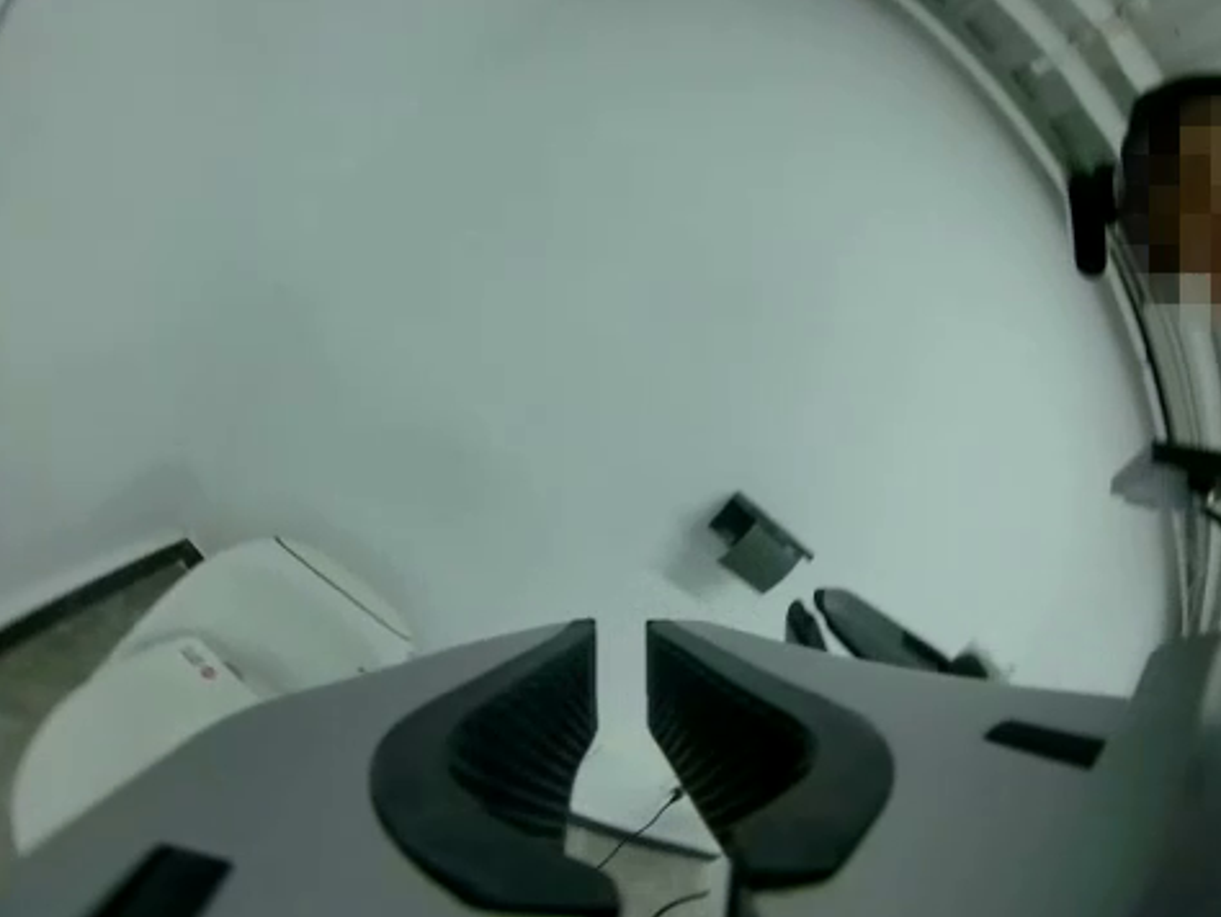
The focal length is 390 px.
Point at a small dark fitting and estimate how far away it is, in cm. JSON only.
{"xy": [758, 542], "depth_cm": 70.2}
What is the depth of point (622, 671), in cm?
80.5
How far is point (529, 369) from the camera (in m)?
0.72
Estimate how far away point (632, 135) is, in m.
0.69
